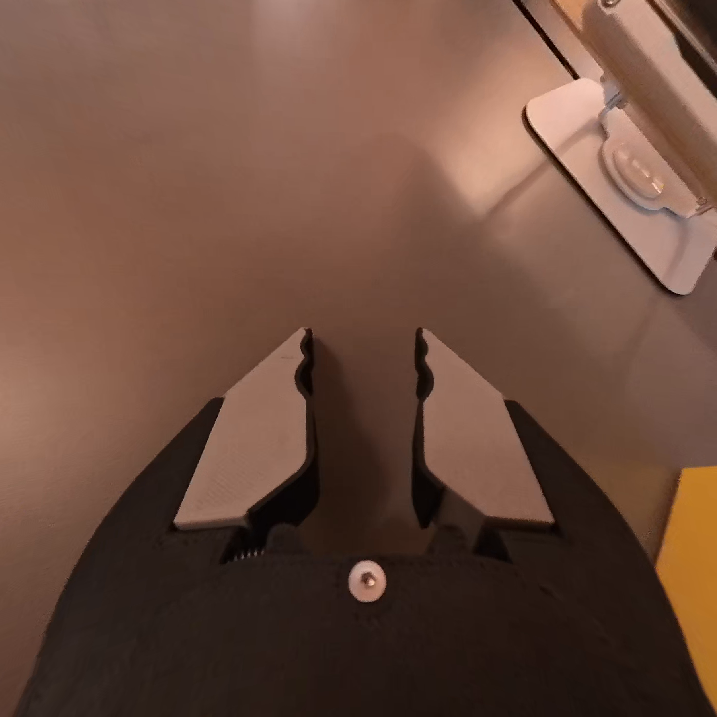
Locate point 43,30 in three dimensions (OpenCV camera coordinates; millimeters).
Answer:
(-156, -163, 164)

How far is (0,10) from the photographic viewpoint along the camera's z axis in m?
0.160

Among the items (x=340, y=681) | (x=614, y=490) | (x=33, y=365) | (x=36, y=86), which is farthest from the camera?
(x=614, y=490)

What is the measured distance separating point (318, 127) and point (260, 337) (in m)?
0.148

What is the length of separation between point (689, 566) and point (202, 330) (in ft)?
0.915

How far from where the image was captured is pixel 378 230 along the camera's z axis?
196mm

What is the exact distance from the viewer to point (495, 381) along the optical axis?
19.0cm

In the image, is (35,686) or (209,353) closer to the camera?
(35,686)

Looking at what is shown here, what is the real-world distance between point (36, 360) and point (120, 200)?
0.080 metres

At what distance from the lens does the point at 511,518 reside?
62 millimetres

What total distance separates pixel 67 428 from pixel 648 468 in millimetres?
316

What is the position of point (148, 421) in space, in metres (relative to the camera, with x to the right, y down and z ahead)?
(-0.083, 0.025, 0.129)

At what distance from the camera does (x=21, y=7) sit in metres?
0.163

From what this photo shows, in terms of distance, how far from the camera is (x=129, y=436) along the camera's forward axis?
0.126 m

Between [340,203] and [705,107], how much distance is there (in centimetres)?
21.1

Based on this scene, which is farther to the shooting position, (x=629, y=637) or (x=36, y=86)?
(x=36, y=86)

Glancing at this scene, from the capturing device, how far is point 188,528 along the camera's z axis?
61 mm

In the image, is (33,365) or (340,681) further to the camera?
(33,365)

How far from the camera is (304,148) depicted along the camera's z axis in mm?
196

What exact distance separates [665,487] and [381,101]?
329 mm

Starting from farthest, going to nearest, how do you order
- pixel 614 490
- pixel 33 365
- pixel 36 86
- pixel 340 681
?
pixel 614 490
pixel 36 86
pixel 33 365
pixel 340 681

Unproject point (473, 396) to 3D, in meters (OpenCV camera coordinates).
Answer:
(0.034, 0.011, 0.093)

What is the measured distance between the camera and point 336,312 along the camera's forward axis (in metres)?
0.170
